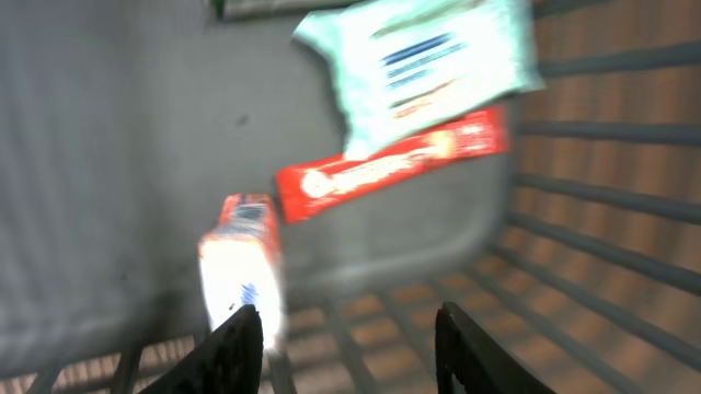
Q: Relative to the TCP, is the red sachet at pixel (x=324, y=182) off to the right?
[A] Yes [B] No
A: B
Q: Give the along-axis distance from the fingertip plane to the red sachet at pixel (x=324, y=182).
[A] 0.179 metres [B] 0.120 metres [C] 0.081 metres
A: B
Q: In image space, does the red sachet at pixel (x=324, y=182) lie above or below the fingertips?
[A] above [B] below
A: A
